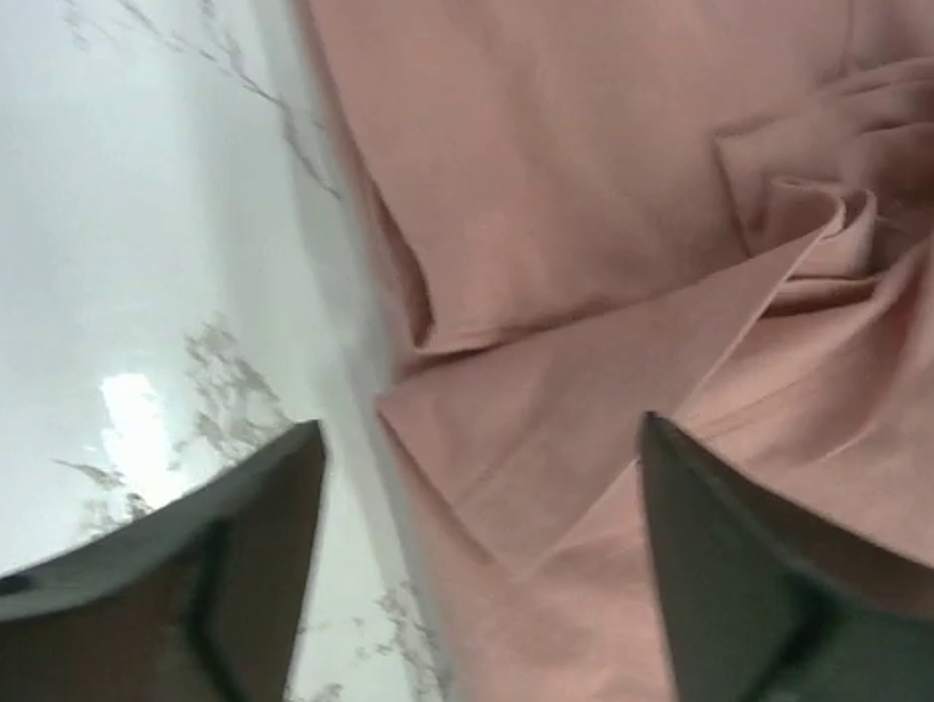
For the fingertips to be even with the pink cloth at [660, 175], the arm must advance 11 centimeters.
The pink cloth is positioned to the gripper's right.
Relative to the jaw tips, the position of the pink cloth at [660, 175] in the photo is higher.
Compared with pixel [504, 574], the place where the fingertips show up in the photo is higher.
